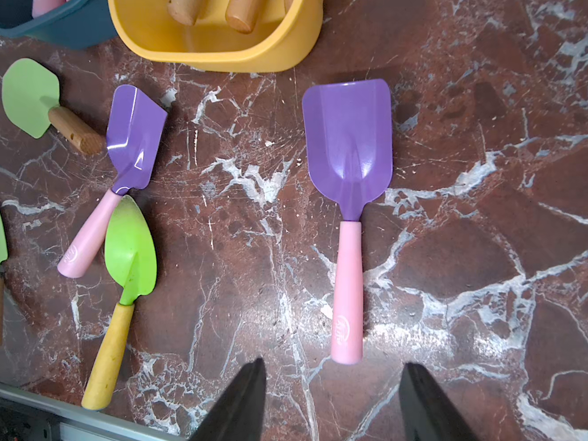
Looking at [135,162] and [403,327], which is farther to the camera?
[135,162]

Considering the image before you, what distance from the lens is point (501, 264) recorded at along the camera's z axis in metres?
0.208

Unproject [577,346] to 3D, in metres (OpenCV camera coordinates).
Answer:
(0.201, 0.084, 0.194)

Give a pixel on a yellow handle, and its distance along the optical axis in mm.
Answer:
[109, 356], 349 mm

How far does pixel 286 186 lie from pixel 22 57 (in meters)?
0.368

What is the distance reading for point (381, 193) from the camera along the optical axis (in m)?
0.230

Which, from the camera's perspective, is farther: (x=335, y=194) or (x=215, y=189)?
(x=215, y=189)

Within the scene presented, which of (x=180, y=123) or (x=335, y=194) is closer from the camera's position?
(x=335, y=194)

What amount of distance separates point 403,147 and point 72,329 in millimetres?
435

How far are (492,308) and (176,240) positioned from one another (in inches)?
11.67

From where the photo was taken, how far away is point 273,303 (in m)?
0.291

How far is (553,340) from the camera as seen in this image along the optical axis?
199mm

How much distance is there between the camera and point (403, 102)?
223 millimetres

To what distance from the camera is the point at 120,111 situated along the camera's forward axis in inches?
12.36

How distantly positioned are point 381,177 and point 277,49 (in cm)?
11.3

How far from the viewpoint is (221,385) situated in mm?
326

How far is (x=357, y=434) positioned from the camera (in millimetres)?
271

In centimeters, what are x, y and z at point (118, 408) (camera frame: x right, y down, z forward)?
(-20.2, 20.4, 39.2)

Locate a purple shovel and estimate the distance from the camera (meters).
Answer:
[348, 152], 0.234 meters
